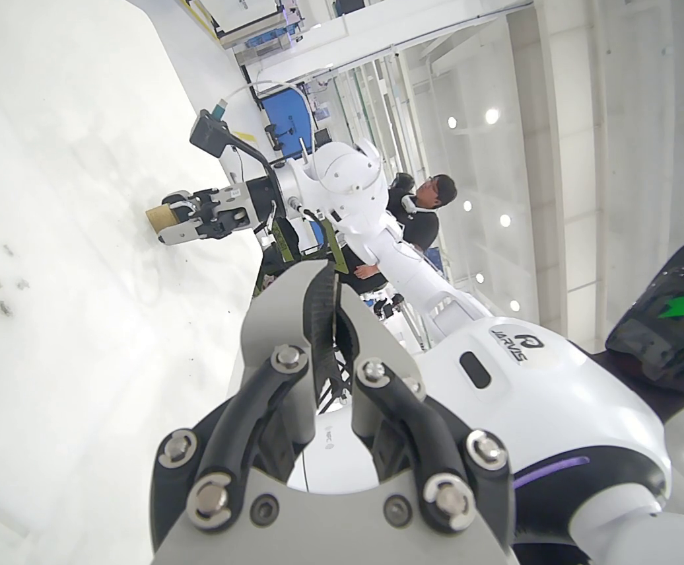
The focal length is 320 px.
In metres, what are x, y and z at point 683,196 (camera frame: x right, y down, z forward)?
(3.007, -0.760, 2.596)

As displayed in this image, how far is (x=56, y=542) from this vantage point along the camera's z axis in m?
0.174

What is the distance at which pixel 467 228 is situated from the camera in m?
5.620

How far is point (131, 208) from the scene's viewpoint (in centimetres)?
38.1

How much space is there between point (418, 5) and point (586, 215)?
301.3cm

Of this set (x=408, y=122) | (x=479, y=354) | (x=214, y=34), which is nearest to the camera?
(x=479, y=354)

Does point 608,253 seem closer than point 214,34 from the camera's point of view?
Yes

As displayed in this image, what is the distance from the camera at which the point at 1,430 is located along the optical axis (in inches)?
6.69

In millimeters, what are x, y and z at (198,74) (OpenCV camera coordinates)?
(-1431, -2075, 3085)

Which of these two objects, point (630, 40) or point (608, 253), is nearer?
point (630, 40)

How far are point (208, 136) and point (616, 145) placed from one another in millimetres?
4139

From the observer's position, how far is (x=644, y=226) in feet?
9.985

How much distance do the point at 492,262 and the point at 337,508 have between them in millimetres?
5937

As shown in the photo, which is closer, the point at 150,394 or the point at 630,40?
the point at 150,394

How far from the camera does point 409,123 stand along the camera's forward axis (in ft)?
17.909

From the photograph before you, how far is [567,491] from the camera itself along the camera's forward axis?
31.1 centimetres

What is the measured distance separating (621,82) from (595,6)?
708mm

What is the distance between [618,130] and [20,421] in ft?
14.172

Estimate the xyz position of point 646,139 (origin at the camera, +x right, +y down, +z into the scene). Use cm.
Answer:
(279.5, -131.9, 274.2)

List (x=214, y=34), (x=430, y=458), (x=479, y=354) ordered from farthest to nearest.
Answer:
1. (x=214, y=34)
2. (x=479, y=354)
3. (x=430, y=458)

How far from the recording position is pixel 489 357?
41.0cm

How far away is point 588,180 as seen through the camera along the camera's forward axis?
133.00 inches

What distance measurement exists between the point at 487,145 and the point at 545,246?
1.627m
